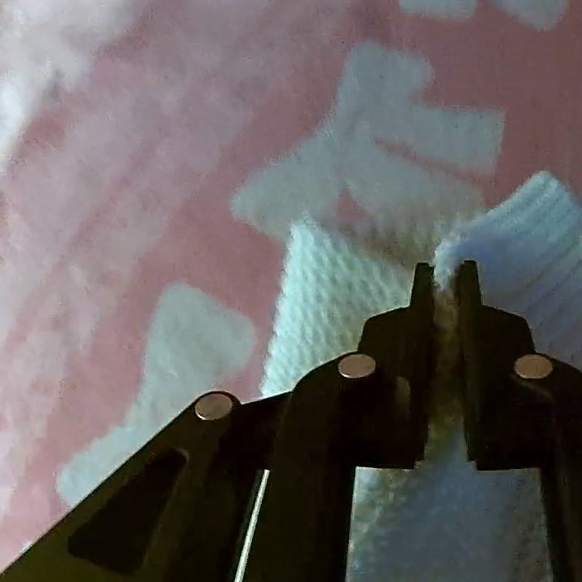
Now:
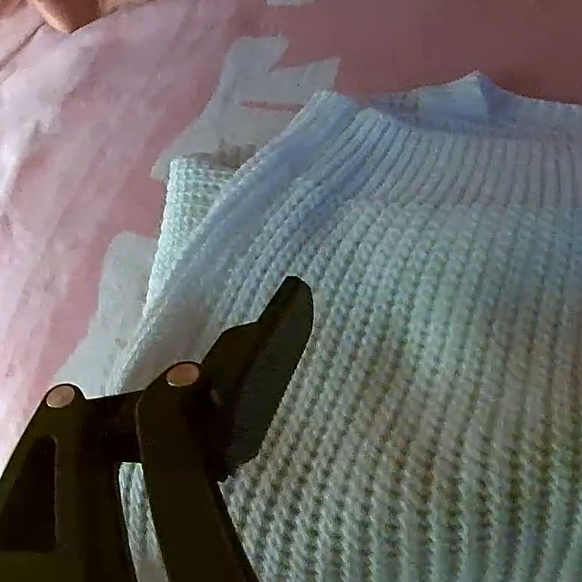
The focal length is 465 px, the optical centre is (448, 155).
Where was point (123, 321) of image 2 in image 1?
hidden
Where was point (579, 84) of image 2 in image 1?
out of view
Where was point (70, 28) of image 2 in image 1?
out of view
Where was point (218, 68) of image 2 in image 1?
[334, 77]
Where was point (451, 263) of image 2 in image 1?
out of view
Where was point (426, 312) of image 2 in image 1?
out of view
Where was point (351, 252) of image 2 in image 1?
out of view
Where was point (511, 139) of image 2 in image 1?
out of view
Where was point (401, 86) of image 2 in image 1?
out of view
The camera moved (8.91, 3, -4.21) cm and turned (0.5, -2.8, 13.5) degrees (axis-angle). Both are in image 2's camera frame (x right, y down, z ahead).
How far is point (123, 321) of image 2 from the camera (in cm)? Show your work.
Match in image 1: hidden, so can't triangulate
Depth by eye ≈ 16.3 cm
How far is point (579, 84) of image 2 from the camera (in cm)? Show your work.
Match in image 1: out of view, so can't triangulate
Depth by eye ≈ 21.6 cm
